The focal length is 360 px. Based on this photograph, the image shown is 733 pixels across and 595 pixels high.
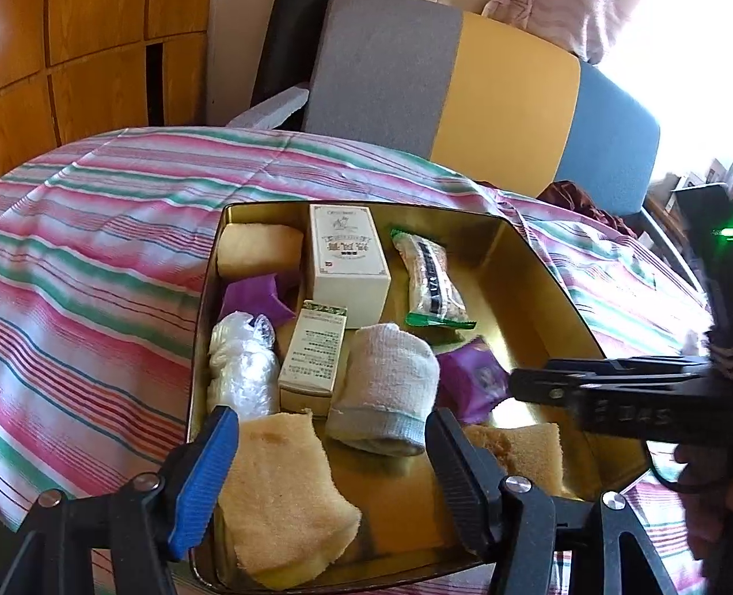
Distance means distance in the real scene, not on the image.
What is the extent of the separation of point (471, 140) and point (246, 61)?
869 millimetres

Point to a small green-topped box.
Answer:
(312,358)

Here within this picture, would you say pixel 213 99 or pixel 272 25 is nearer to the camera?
pixel 272 25

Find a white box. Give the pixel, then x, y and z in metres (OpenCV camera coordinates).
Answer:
[346,259], at (-0.013, -0.026, 0.243)

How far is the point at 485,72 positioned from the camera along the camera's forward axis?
801 millimetres

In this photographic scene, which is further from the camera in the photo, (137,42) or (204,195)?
(137,42)

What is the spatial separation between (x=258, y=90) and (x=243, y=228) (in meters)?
0.957

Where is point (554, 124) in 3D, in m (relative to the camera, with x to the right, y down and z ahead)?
(0.559, -0.505, 0.838)

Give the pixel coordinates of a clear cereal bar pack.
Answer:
(430, 277)

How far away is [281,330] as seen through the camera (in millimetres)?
219

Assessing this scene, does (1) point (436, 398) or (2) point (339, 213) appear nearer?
(1) point (436, 398)

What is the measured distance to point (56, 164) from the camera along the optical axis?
0.388 meters

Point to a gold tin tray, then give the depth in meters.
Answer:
(534, 272), 0.307 meters

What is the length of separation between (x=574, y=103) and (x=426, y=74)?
447mm

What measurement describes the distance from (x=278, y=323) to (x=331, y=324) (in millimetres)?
33

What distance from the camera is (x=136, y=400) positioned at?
0.183m

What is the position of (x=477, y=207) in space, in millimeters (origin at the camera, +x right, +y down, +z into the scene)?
(148, -120, 445)

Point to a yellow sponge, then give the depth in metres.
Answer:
(281, 496), 0.127 metres

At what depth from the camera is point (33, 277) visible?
219mm

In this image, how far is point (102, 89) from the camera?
605mm

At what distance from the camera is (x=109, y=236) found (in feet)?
0.944

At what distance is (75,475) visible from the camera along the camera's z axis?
0.135 metres
